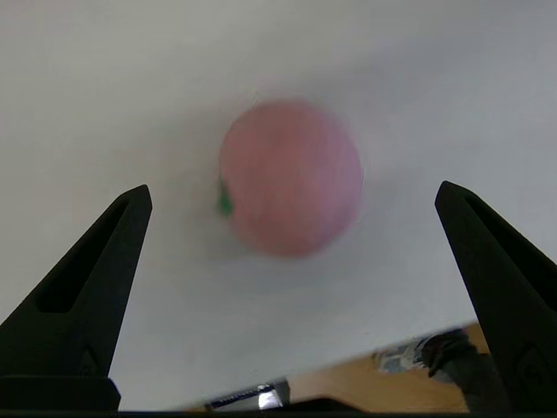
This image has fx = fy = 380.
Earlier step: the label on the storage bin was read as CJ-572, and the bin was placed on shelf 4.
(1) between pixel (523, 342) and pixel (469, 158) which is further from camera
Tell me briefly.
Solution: Looks like pixel (469, 158).
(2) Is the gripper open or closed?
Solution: The gripper is open.
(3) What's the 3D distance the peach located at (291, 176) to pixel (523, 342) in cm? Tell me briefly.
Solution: Close to 10.4 cm.
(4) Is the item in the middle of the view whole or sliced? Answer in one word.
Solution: Whole
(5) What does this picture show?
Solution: A round pink object that looks like a peach, with a bit of green at its side, sits on a white surface with black gripper fingers at the left and right edges.
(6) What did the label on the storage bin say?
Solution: The label on the storage bin said CJ-572.
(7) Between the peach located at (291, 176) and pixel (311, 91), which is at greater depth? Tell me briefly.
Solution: Pixel (311, 91) is farther.
